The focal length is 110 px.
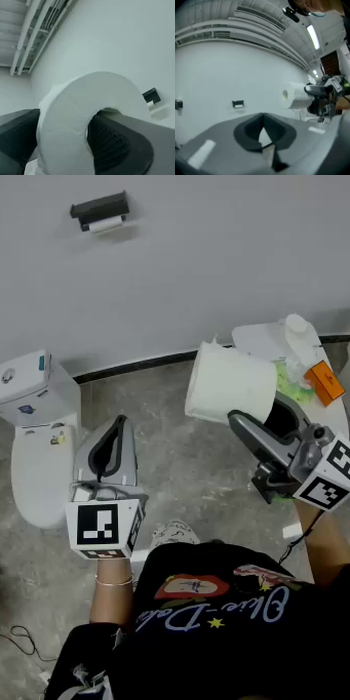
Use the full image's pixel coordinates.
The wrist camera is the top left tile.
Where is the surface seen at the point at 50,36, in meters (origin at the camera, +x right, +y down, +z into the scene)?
(-0.727, -1.001, 1.958)

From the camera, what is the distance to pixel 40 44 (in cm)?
229.7

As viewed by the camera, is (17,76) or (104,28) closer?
(104,28)

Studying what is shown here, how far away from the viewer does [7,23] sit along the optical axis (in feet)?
5.317

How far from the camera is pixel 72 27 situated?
1.406m

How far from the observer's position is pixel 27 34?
6.158ft

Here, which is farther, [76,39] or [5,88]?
[5,88]

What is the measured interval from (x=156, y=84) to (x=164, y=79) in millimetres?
66

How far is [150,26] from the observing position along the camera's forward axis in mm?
715

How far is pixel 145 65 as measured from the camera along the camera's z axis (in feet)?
2.676

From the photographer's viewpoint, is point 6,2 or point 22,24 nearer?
point 6,2

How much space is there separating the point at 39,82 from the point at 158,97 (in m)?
2.467

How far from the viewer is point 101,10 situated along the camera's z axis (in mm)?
1003

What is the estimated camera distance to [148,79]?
0.817 metres

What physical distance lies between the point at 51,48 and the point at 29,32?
0.616 metres

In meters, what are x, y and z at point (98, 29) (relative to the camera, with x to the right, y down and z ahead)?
(0.140, -0.595, 1.076)

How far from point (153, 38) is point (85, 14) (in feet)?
2.872
